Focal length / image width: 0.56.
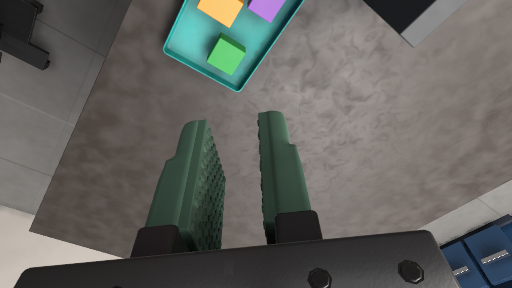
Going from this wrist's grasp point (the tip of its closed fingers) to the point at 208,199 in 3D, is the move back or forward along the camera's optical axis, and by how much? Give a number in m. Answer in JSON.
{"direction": "back", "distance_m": 0.028}

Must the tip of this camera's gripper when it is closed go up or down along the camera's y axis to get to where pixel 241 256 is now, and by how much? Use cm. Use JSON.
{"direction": "down", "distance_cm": 2.2}

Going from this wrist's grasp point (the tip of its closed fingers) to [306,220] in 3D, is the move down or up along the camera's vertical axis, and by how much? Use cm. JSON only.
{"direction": "down", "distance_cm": 1.7}

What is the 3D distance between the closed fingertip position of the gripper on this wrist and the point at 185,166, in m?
0.037

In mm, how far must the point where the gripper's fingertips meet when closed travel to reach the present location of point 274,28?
433

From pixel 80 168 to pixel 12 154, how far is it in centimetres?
142.8

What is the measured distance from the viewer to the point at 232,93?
0.598 m

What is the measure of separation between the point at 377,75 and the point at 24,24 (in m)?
1.395

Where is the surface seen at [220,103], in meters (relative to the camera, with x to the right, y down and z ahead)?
(-0.074, -0.085, 0.613)

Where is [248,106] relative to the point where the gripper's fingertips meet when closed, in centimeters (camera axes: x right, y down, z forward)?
(-0.9, -8.2, 48.8)

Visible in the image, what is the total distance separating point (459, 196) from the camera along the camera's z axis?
2.760 ft

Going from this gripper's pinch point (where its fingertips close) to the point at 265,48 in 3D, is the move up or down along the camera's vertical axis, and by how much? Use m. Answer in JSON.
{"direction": "up", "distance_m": 0.176}

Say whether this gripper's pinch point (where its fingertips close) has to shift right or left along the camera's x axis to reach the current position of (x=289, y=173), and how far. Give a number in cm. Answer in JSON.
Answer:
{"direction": "right", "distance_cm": 1.7}

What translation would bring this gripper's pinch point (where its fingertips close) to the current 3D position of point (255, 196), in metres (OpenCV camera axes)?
(0.006, 0.144, 0.684)

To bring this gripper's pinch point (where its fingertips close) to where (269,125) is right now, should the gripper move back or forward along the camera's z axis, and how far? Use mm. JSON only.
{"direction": "back", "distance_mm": 22}

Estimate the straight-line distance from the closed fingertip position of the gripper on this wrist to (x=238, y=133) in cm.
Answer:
53.7

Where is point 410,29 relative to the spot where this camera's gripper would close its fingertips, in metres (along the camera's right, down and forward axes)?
(0.187, -0.136, 0.210)

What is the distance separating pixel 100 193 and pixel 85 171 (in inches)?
3.39

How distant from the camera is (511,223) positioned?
2.282 m

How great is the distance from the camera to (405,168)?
758mm
